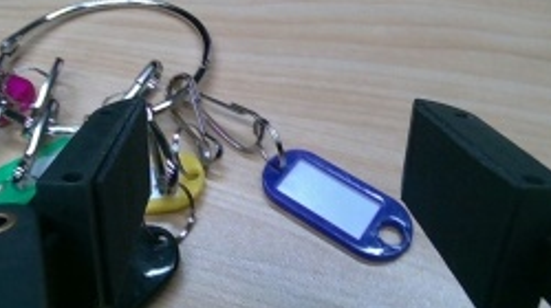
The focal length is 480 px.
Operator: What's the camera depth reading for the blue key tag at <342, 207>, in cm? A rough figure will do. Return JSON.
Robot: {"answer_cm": 14}
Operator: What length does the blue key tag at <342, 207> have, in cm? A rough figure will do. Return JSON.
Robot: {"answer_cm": 5}
